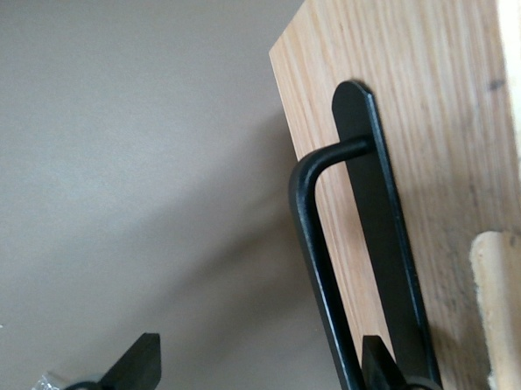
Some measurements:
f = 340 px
Q1. Is the handle bar at pixel (320, 263) positioned less than 5.3 inches from the arm's fingertips?
A1. yes

